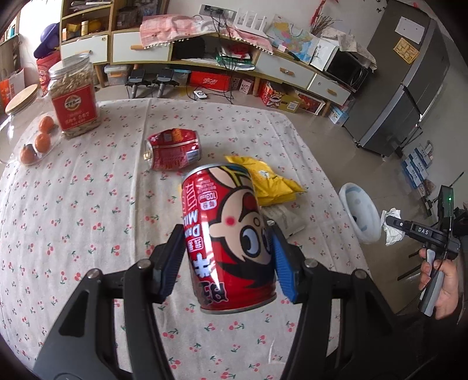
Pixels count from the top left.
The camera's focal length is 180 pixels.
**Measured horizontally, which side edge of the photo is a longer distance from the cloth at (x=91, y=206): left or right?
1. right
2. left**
1

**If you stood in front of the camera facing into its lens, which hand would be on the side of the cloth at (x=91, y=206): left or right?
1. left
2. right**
2

